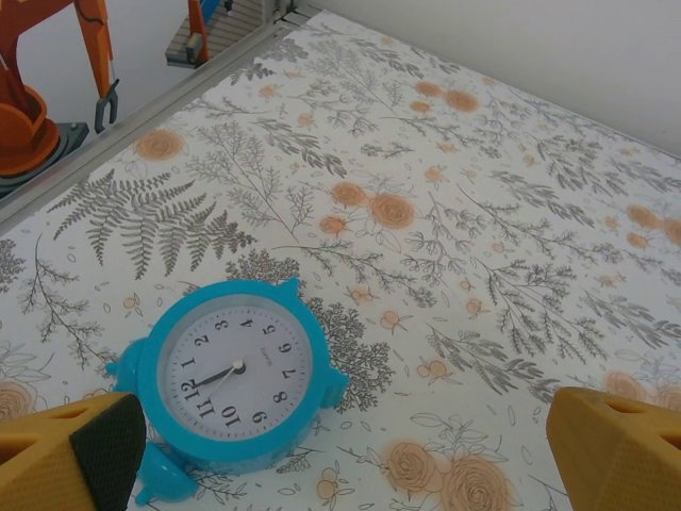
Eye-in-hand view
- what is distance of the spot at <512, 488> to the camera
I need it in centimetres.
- About 25.4 centimetres.
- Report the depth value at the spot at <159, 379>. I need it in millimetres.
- 228 millimetres.
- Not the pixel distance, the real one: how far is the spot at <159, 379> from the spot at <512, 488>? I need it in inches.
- Around 8.6 inches.
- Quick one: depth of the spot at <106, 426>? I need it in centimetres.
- Close to 8.1 centimetres.
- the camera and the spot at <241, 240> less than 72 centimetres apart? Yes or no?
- yes
